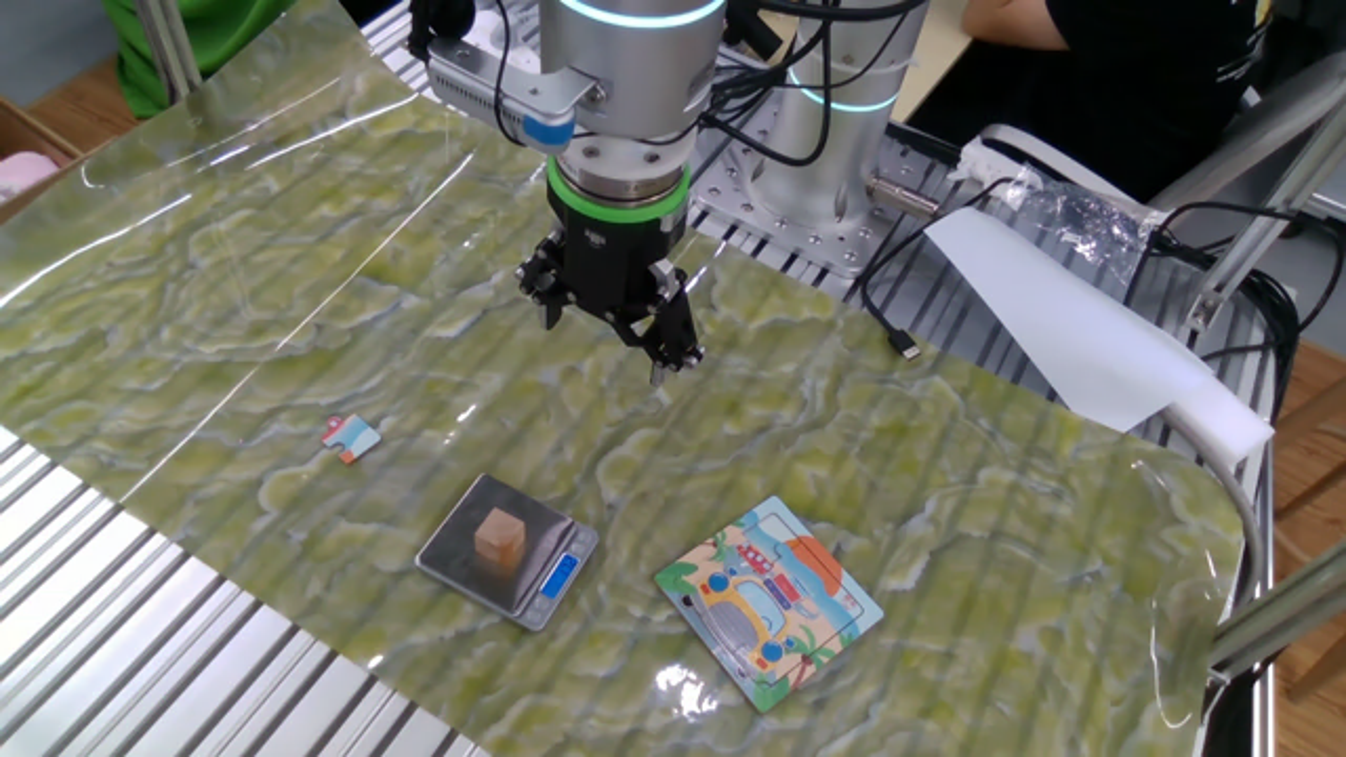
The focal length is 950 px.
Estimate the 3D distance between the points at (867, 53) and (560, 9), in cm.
56.8
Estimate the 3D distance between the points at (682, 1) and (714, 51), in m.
0.052
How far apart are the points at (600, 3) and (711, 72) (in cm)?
8.5
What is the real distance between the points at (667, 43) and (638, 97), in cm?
3.2
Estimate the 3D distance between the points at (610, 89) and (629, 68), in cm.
1.7
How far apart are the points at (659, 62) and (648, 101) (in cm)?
2.2
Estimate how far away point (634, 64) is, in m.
0.481
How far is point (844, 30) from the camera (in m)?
0.953
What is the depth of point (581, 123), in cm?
51.8
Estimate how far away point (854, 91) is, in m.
0.999
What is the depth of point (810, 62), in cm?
100.2
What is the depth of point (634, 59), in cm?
48.0
